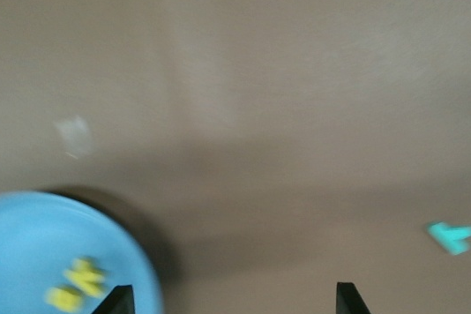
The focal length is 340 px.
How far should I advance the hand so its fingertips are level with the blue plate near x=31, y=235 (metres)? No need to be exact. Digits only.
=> 0.13
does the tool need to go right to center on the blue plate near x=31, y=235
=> no
